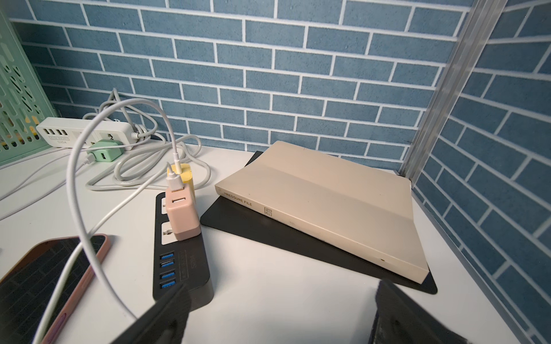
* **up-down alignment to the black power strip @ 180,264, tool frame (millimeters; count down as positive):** 72
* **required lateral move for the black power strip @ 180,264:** left
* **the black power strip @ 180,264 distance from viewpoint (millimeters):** 195
